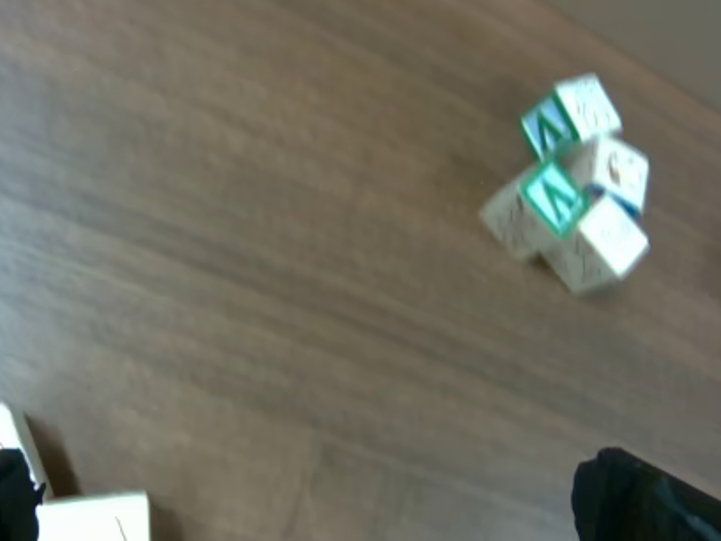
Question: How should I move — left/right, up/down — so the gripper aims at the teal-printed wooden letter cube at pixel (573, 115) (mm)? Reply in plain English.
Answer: In the plane perpendicular to the gripper's axis, the tool must move to align with the teal-printed wooden letter cube at pixel (573, 115) by 122 mm to the right and 23 mm up.

